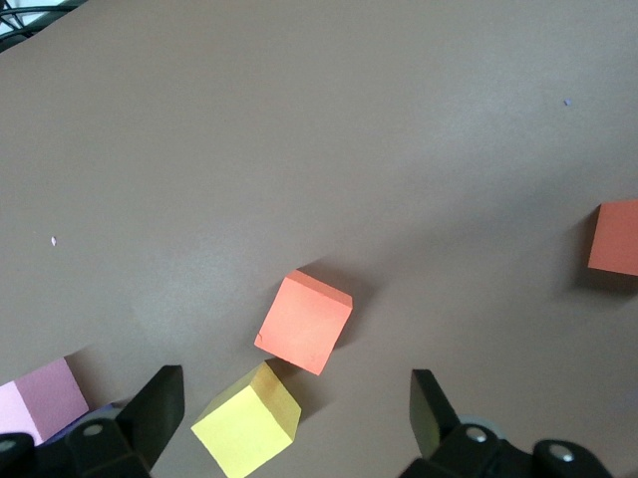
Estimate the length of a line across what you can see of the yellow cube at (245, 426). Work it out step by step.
Actual size ~ 8.4 cm
Opposite edges: (210, 453), (289, 393)
Apparent size = sqrt((289 - 210)**2 + (453 - 393)**2) = 99 px
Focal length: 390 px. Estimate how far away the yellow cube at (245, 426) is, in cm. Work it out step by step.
Depth = focal length * actual size / apparent size = 390 * 8.4 / 99 = 33.1 cm
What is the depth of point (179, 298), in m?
0.375
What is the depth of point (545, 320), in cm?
35.2
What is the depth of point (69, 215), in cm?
37.9
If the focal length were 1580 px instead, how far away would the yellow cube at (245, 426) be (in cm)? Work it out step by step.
Depth = focal length * actual size / apparent size = 1580 * 8.4 / 99 = 134.1 cm
